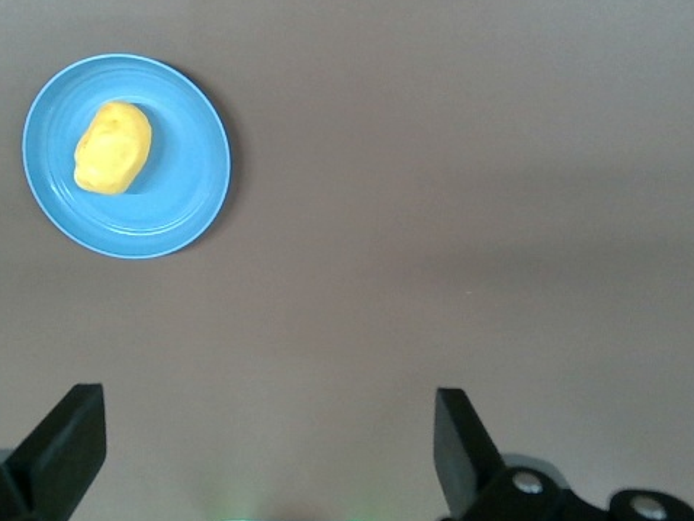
Is the potato at (113,147) right or left of the gripper's fingertips from this viewpoint?
Answer: Left.
How should the potato at (113,147) be displaced, using the camera's left/right, up/down and forward/back directions, so that it sits where the plate at (190,171) is?
Answer: 0.06 m to the right, 0.02 m down, 0.05 m forward.
